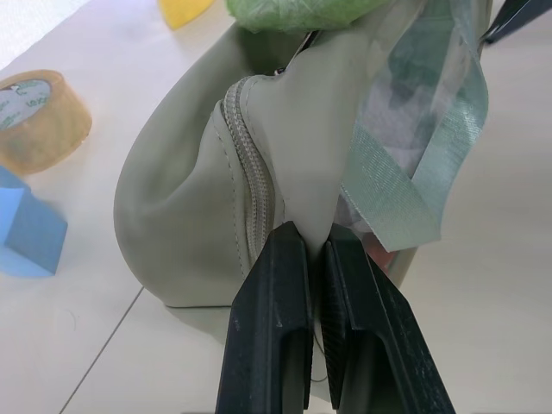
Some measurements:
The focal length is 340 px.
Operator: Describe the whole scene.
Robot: A grey-green bag with a zippered pocket sits on a pale surface, with black gripper jaws reaching in from the bottom. A roll of tan tape and a light blue object are on the left, and a bright green item and part of a yellow one are at the top. On the right is a clear piece with teal edging.
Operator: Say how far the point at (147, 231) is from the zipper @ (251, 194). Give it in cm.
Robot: 3.6 centimeters
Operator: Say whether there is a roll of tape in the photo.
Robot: Yes, there is.
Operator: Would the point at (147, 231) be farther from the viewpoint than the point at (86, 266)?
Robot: Nope
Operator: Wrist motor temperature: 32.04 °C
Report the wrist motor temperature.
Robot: The wrist motor temperature is 32.04 °C.
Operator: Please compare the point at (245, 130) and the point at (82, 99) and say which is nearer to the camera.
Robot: The point at (245, 130)
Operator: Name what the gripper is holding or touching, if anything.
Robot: The grey-green bag.
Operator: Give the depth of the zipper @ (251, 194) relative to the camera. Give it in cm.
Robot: 10.2 centimeters
